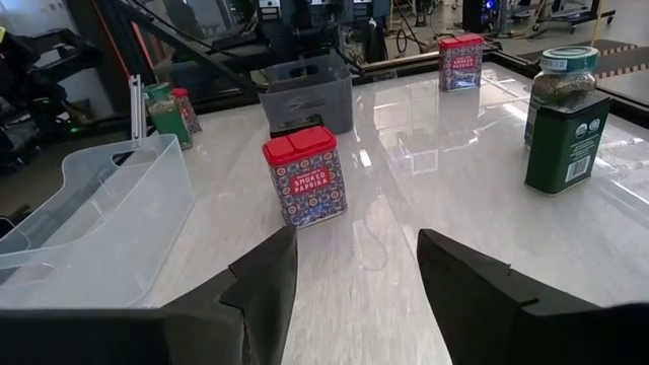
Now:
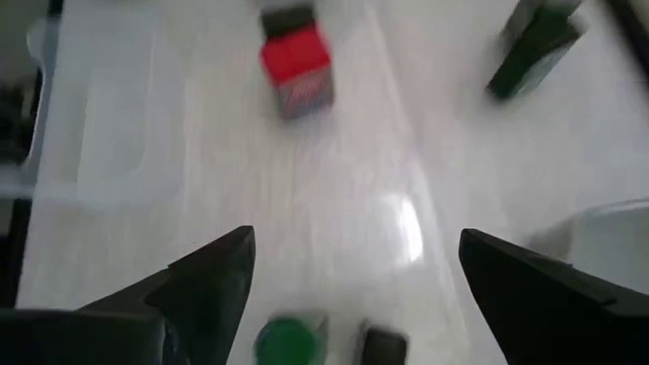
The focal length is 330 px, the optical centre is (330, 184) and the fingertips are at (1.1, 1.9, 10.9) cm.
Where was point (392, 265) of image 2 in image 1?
out of view
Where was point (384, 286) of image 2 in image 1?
out of view
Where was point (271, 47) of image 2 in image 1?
[273, 141]
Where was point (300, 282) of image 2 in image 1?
out of view
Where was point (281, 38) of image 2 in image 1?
[284, 134]
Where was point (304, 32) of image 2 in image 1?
[309, 128]
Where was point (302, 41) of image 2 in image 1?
[306, 132]
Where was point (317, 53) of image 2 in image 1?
[320, 138]
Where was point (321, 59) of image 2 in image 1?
[324, 144]
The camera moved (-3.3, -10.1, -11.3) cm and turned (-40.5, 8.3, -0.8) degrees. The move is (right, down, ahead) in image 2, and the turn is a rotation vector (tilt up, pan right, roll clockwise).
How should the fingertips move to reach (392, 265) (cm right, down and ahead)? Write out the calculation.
Same point in image 1: out of view, so can't triangulate
Depth: about 32.4 cm
Right of the camera = (x - centre x) * depth / focal length = (392 - 330) * 32.4 / 330 = 6.1 cm
Down from the camera = (y - centre y) * depth / focal length = (265 - 184) * 32.4 / 330 = 8.0 cm
Offset = (right, down, depth) - fingertips = (6.1, 8.0, 32.4) - (1.1, 1.9, 10.9) = (5.0, 6.1, 21.5) cm
Between the fingers? no
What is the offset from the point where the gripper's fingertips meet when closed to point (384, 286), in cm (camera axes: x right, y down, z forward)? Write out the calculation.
Same point in image 1: out of view, so can't triangulate
Depth: about 31.8 cm
Right of the camera = (x - centre x) * depth / focal length = (384 - 330) * 31.8 / 330 = 5.2 cm
Down from the camera = (y - centre y) * depth / focal length = (286 - 184) * 31.8 / 330 = 9.8 cm
Offset = (right, down, depth) - fingertips = (5.2, 9.8, 31.8) - (1.1, 1.9, 10.9) = (4.1, 7.9, 20.9) cm
Between the fingers? no
